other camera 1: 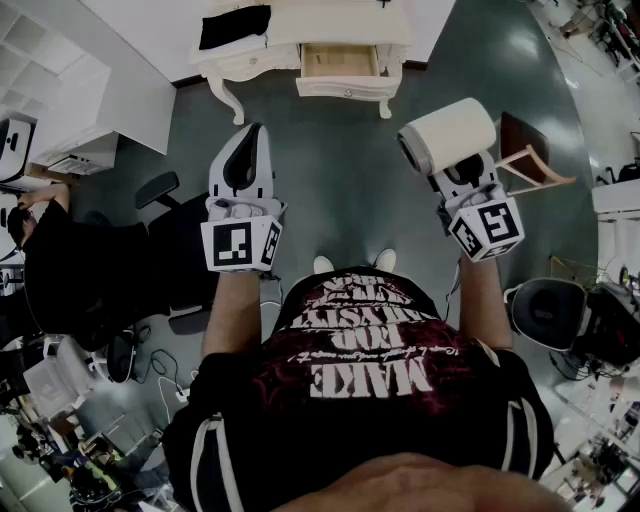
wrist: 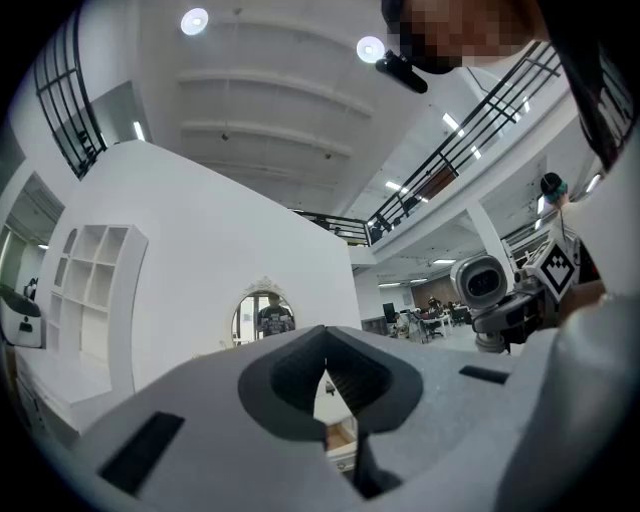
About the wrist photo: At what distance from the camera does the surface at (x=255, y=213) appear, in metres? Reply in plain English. Along the camera's viewing axis, the surface at (x=255, y=213) is 1.31 metres out.
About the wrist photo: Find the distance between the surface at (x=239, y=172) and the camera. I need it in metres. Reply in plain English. The surface at (x=239, y=172) lies at roughly 4.51 metres from the camera.
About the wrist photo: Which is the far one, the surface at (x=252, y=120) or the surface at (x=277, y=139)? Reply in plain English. Between the surface at (x=252, y=120) and the surface at (x=277, y=139), the more distant from the lens is the surface at (x=277, y=139).
